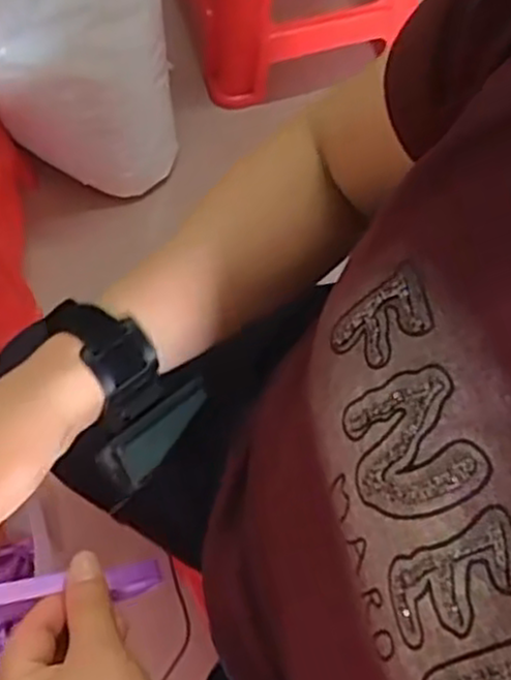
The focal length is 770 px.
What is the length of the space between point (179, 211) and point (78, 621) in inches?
43.56

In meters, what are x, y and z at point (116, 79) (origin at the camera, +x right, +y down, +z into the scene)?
(-0.200, -0.377, 1.064)

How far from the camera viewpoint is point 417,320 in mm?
262

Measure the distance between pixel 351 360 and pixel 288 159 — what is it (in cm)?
19.5

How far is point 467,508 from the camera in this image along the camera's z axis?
0.806 ft

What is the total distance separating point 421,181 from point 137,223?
112.2 cm

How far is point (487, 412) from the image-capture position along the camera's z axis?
240 millimetres

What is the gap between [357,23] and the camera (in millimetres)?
1269

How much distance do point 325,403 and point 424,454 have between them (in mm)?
53

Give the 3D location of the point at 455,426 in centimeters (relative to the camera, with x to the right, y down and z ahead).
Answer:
(6.1, 2.6, 24.6)

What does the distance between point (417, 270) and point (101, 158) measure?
0.996 meters

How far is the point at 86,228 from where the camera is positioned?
127.1 centimetres

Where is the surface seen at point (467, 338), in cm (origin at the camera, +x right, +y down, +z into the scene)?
(6.5, -0.1, 24.6)

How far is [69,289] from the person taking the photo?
4.229 feet

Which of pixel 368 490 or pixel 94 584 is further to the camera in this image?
pixel 94 584

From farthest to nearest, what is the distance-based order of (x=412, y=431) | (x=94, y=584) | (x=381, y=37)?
(x=381, y=37) > (x=94, y=584) > (x=412, y=431)

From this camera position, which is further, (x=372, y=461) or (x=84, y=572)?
(x=84, y=572)

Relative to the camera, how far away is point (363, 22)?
1.269 m

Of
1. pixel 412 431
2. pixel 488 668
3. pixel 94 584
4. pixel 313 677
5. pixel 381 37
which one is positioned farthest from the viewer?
pixel 381 37

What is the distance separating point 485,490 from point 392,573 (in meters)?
0.045

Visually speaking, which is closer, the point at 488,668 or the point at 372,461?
the point at 488,668

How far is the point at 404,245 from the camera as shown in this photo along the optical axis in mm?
278

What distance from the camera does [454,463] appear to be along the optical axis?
24.6 centimetres
